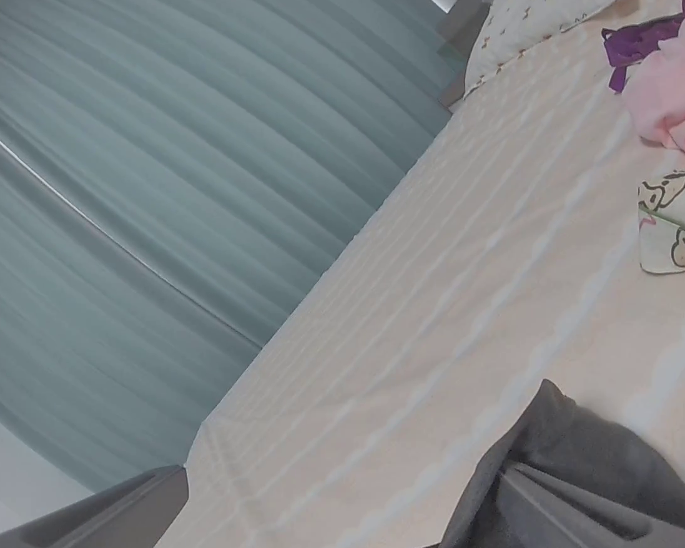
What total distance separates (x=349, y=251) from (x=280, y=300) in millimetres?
562

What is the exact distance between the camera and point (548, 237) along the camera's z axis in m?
0.260

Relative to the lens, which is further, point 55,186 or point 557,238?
point 55,186

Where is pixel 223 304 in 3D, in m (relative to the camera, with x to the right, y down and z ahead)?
(-0.523, 0.131, 1.360)

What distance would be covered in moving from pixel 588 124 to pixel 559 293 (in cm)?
23.5

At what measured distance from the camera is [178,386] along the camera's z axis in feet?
4.694

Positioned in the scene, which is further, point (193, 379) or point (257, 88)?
point (193, 379)

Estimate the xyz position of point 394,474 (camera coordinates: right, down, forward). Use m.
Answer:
(0.042, 0.153, 0.220)

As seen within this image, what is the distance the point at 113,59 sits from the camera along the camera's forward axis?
1078 mm

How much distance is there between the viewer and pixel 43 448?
1.358m

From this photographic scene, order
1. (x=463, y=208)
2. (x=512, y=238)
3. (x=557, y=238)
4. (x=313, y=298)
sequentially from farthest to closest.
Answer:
(x=313, y=298)
(x=463, y=208)
(x=512, y=238)
(x=557, y=238)

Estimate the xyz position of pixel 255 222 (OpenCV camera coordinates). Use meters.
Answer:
(-0.359, -0.216, 1.313)

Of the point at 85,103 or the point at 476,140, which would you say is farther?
the point at 85,103

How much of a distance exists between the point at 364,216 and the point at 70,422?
1975 mm

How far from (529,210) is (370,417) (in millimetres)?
267

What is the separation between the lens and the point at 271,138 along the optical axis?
1259 mm

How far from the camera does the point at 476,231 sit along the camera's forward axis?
0.382 metres

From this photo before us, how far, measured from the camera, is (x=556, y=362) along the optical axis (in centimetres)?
17.7

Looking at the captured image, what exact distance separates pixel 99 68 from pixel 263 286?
1240 millimetres

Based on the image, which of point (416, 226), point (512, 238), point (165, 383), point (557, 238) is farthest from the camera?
point (165, 383)

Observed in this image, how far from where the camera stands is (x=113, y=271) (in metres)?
1.278

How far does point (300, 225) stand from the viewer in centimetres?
133.7

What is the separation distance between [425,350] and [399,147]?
1210 mm
